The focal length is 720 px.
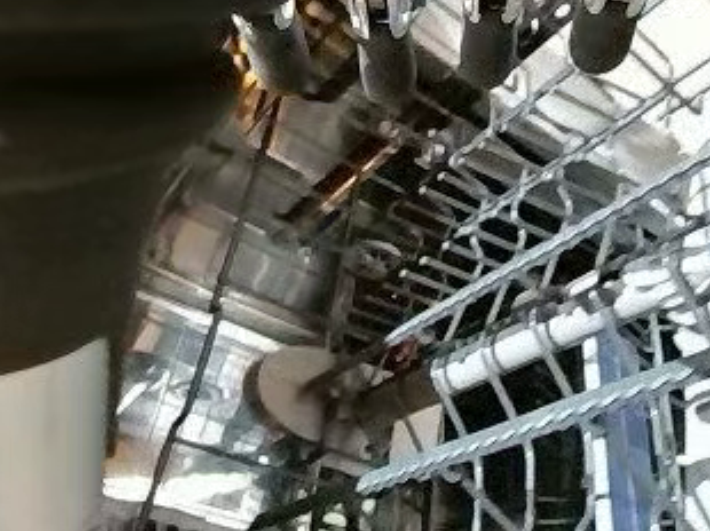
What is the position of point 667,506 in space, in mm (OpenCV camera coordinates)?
(117, 91, 264)

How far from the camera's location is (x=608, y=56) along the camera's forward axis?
163 millimetres

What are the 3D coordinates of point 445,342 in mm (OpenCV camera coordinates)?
(48, 41, 383)

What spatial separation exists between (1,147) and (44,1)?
0.010 m

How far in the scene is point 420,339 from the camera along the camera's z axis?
1.202 feet

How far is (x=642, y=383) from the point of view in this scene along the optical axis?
0.712ft

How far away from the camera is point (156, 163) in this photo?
2.44 inches

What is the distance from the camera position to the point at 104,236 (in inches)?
2.47

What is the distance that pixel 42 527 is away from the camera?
0.081 meters

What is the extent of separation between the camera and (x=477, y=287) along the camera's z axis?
0.329 meters

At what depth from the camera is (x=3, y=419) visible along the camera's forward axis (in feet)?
0.226

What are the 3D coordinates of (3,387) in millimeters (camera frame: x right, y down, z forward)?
(-31, 11, 67)

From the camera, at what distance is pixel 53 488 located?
0.079 meters
